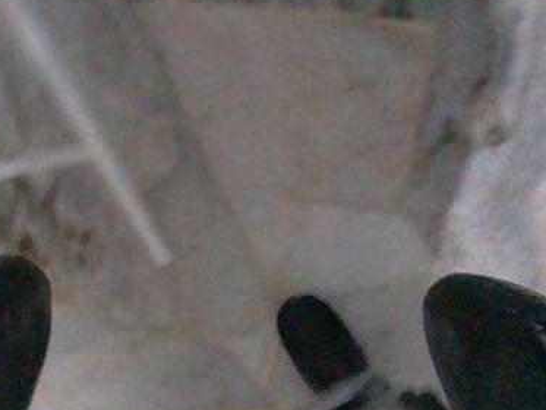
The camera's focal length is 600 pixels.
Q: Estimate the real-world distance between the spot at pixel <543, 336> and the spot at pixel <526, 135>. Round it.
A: About 25 in
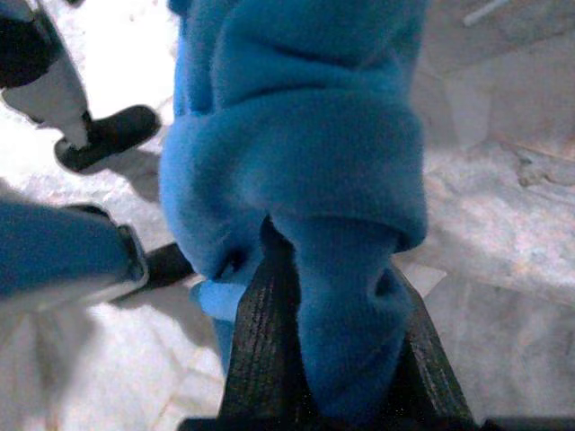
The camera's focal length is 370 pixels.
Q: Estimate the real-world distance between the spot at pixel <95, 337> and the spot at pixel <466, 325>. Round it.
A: About 27 in
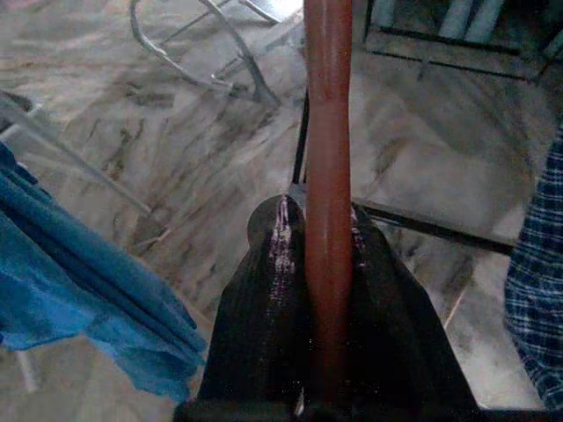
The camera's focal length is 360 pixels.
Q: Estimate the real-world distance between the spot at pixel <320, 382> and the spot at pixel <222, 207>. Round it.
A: About 33 in
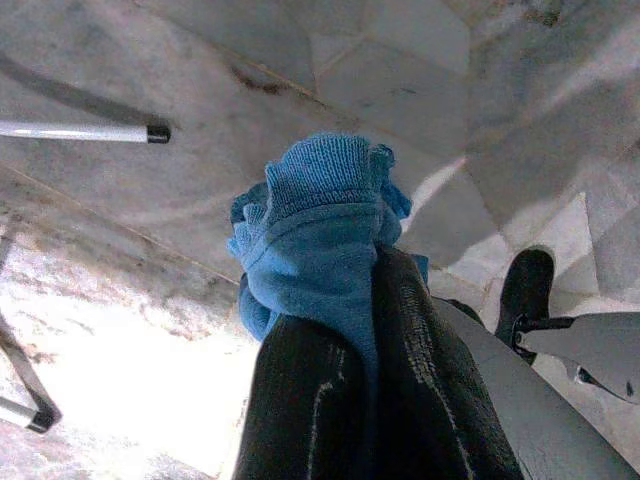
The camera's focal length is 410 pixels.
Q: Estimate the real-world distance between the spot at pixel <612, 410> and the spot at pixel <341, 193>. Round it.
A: About 32 in
